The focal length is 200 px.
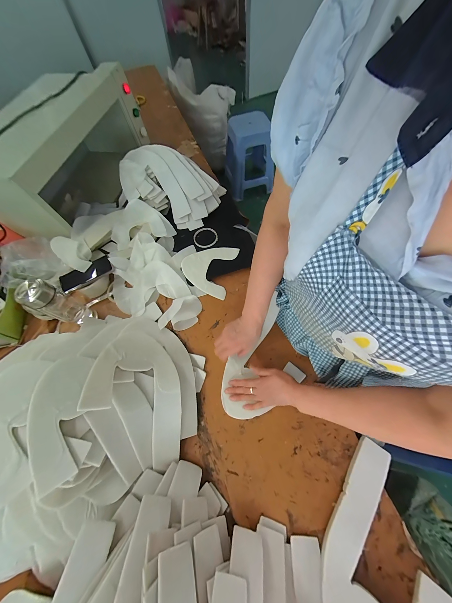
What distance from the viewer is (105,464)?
39.4 cm

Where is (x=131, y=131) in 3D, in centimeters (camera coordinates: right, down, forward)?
(-41.7, -75.1, 89.1)

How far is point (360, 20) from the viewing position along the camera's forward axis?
0.143m

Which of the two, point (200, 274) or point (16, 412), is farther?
point (200, 274)

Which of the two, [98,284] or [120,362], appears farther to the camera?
[98,284]

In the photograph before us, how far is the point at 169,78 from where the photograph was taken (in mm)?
1315

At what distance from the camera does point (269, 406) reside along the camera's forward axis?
1.616ft

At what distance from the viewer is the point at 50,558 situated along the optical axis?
366 mm

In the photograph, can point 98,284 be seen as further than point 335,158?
Yes

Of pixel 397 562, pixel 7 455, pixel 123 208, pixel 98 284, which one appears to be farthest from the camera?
pixel 123 208

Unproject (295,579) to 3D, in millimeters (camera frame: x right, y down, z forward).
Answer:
(123, 495, 359)

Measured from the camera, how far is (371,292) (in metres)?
0.192

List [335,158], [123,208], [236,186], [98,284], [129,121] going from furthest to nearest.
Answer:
[236,186], [129,121], [123,208], [98,284], [335,158]

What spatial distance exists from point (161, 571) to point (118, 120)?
4.137 ft

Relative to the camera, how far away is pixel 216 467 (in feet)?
1.504

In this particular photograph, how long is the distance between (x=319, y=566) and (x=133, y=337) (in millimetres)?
597

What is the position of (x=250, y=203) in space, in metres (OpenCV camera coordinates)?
(0.213, -0.851, 1.753)

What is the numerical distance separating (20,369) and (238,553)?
52.0 cm

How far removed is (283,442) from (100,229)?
0.852m

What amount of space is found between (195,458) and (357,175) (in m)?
0.586

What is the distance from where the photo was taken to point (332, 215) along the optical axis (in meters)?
0.202

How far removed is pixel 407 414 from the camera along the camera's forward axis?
280 millimetres

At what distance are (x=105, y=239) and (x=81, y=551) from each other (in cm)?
74.7
